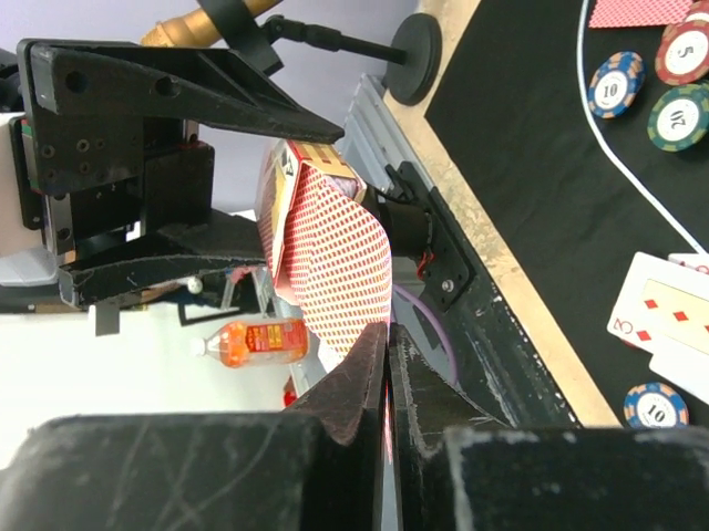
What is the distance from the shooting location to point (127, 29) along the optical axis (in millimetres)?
604

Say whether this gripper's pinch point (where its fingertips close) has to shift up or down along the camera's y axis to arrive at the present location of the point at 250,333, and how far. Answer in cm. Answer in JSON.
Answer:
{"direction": "down", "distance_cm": 9.3}

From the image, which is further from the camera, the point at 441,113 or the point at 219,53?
the point at 441,113

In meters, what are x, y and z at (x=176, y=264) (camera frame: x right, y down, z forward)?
(-0.089, 0.000, 0.250)

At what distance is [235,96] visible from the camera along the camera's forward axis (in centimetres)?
23.7

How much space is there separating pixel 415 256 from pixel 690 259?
1.000ft

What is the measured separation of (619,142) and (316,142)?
25.4 cm

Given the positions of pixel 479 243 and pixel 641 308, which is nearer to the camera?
pixel 641 308

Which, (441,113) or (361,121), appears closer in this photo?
(441,113)

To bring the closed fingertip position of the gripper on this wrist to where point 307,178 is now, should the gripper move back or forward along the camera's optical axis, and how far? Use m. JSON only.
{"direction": "forward", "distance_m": 0.056}

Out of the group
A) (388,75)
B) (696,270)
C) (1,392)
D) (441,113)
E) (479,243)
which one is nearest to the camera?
(696,270)

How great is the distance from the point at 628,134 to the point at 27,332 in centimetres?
273.5

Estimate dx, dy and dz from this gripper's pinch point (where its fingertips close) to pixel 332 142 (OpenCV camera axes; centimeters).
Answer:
(-2.0, -8.8, 8.7)

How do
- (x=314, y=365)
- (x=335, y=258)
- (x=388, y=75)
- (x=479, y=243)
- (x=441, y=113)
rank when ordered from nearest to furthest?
(x=335, y=258) → (x=479, y=243) → (x=441, y=113) → (x=388, y=75) → (x=314, y=365)

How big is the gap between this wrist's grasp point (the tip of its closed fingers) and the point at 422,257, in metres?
0.431

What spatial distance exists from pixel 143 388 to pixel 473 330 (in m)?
2.225

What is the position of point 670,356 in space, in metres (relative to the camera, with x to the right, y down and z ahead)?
(0.217, 0.063, 0.310)

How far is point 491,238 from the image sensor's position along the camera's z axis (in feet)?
1.582

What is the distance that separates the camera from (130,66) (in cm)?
19.6

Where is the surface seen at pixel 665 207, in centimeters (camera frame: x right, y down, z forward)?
(21.8, -4.1, 32.0)

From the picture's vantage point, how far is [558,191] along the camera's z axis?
0.405 meters

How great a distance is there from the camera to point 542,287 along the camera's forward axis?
1.384 feet

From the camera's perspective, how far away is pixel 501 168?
46.9 cm

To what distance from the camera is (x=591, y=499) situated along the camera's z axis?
0.096 feet

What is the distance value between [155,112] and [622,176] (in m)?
0.320

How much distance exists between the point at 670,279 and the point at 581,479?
34.4 cm

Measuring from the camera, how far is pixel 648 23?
0.324 meters
